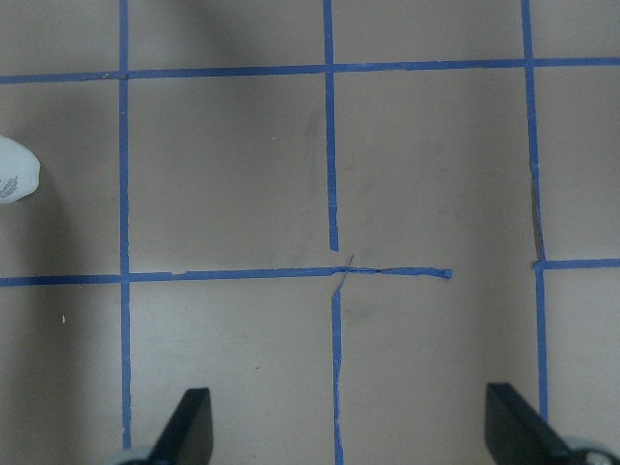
the spot at pixel column 202, row 18 depth estimate	530 millimetres.
depth of the spot at pixel column 31, row 257	521 millimetres.
the spot at pixel column 376, row 450 range from camera	514 millimetres.
sensor-to-spot at pixel column 537, row 376 distance	516 millimetres.
true distance the spot at pixel column 376, row 450 to the spot at pixel column 31, row 257	456 millimetres.
the spot at pixel column 537, row 376 to the spot at pixel column 230, row 33 straight line	535 millimetres.
3D dist the spot at pixel column 202, row 18 to the spot at pixel column 490, row 28	339 millimetres.
range to the spot at pixel column 230, row 33	529 millimetres.
